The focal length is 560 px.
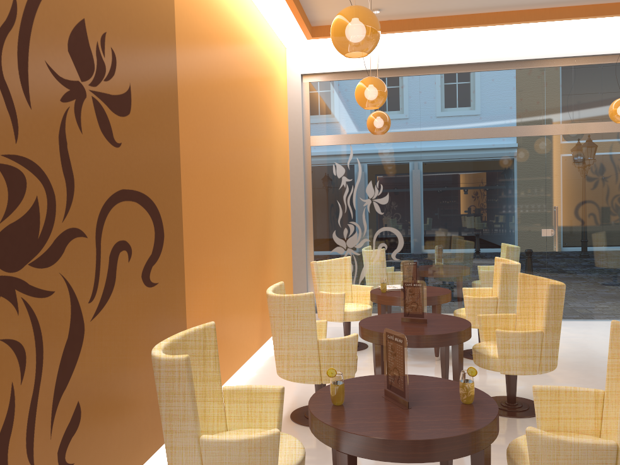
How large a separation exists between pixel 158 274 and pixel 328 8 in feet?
14.7

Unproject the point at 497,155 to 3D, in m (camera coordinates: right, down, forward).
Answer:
(2.54, -1.04, 7.57)

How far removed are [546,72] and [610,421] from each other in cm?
592

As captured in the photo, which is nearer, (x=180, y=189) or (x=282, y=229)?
(x=180, y=189)

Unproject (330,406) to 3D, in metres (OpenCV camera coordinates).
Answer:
(0.09, 0.80, 2.58)

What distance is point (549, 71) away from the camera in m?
7.42

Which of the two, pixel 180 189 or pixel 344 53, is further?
pixel 180 189

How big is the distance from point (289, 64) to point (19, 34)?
5.83 metres

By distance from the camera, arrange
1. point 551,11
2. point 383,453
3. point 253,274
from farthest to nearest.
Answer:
point 551,11 → point 253,274 → point 383,453

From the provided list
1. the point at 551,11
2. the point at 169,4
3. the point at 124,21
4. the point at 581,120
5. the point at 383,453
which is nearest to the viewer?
the point at 383,453

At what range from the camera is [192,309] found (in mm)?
4152

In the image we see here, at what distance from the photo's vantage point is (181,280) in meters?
3.97

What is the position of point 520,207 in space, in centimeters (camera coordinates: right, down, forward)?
(285, -33, 755)

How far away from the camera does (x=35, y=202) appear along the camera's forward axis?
2.40 m

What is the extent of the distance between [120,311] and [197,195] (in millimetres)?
1427

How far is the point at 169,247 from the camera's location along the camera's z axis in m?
3.78

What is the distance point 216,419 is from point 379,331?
1.61 m

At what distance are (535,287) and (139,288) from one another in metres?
3.10

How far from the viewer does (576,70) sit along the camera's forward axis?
24.2ft

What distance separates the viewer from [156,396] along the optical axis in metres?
3.52

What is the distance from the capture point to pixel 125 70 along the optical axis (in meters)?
3.22

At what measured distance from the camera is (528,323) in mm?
4564

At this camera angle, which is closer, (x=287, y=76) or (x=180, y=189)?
(x=180, y=189)
